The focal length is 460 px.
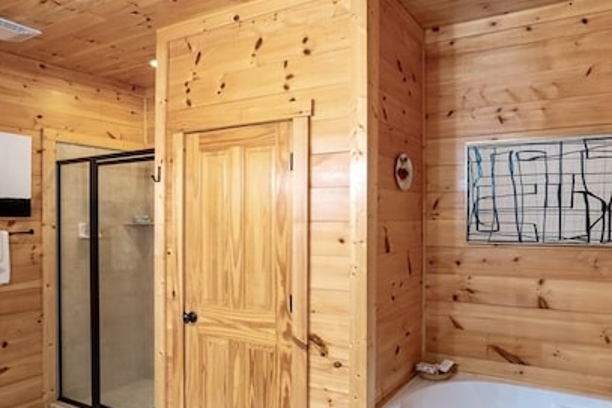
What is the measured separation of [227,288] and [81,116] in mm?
2083

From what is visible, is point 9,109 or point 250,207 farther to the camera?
point 9,109

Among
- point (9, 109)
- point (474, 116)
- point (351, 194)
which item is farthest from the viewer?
point (9, 109)

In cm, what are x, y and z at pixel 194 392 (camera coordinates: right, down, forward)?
(-63, 107, 269)

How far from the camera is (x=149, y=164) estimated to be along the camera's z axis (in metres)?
3.20

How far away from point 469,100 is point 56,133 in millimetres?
2943

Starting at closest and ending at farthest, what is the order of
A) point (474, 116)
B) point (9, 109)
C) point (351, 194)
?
1. point (351, 194)
2. point (474, 116)
3. point (9, 109)

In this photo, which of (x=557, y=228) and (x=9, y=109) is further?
(x=9, y=109)

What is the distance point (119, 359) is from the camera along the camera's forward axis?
3412 mm

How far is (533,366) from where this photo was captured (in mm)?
2438

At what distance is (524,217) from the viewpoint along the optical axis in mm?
2430

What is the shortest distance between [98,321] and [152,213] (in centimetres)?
88

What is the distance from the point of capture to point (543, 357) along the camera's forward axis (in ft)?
7.92

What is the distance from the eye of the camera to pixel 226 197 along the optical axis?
255 centimetres

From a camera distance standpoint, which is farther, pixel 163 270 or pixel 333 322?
pixel 163 270

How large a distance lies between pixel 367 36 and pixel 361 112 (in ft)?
1.14

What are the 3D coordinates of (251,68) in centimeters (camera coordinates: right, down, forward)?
(-28, -73, 244)

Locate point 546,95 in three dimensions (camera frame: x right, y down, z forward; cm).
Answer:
(131, -59, 238)

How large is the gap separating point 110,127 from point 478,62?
2.94 meters

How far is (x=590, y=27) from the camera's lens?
2266mm

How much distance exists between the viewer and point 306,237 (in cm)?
226

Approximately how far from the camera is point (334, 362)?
2.20m

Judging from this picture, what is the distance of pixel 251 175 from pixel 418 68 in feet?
3.83
